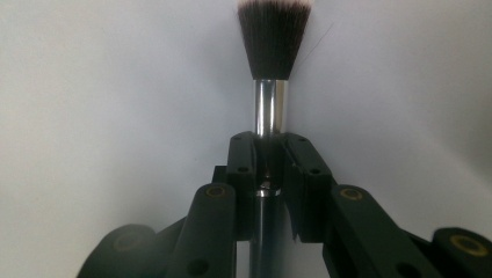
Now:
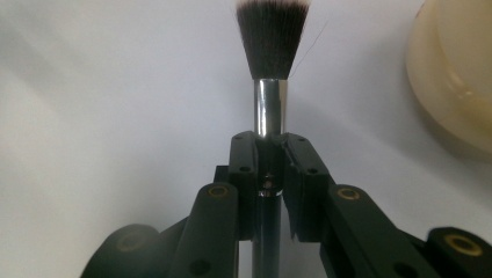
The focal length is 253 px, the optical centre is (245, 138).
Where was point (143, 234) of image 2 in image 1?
on the gripper
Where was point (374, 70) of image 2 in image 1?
[470, 37]
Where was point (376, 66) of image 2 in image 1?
[476, 31]
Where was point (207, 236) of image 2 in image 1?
on the gripper
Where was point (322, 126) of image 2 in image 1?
[366, 122]
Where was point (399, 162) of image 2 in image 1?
[464, 183]
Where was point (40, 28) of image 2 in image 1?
out of view
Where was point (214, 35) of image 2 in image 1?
out of view
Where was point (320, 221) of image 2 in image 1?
on the gripper
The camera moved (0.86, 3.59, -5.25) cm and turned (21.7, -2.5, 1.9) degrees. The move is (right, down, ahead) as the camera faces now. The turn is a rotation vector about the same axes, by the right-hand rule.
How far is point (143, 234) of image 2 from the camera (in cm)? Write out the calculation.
Match in image 1: it moves with the camera, so can't triangulate
Estimated depth ≈ 5.7 cm
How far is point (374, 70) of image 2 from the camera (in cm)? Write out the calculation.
Match in image 1: (470, 37)
Lens distortion: small
With the camera's turn undone = (470, 37) rotated by (-21.7, 2.5, -1.9) degrees = (470, 129)
Parallax in x = 470 − 374 = 96 px
Pixels from centre = 470 − 245 = 225 px
Depth = (focal length × move right − pixels from centre × move ahead) ÷ parallax = (253 × 0.86 − 225 × (-5.25)) ÷ 96 = (217.58 − (-1181.25)) ÷ 96 = 1398.83 ÷ 96 = 14.6 cm
